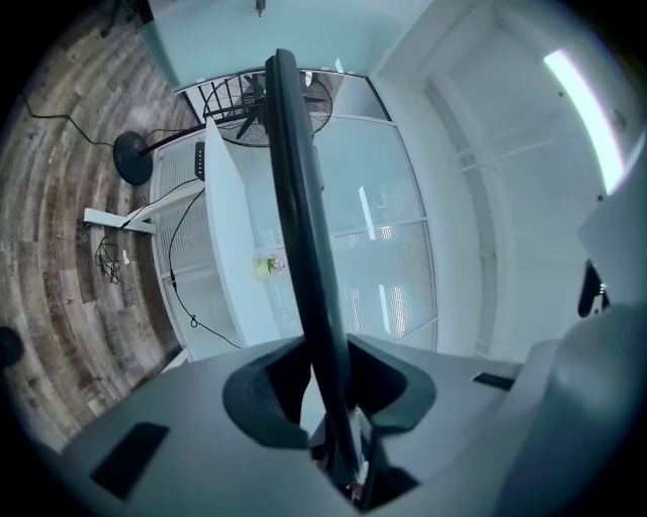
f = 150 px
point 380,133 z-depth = 105 centimetres
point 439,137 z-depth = 118 centimetres
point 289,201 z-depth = 7 centimetres
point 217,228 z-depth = 35 centimetres
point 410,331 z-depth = 122 centimetres
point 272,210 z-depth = 92 centimetres
